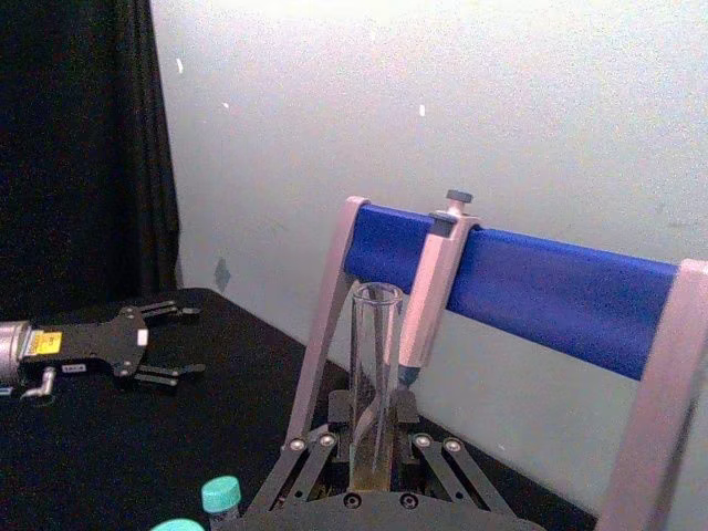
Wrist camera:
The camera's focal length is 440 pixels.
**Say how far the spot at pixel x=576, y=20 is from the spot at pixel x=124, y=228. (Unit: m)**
Approximately 0.972 m.

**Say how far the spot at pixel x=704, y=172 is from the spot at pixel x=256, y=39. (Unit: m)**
Approximately 0.612 m.

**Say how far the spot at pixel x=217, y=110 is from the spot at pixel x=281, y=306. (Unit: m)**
Approximately 0.380 m.

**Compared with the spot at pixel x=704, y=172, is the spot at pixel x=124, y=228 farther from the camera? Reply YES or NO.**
YES.

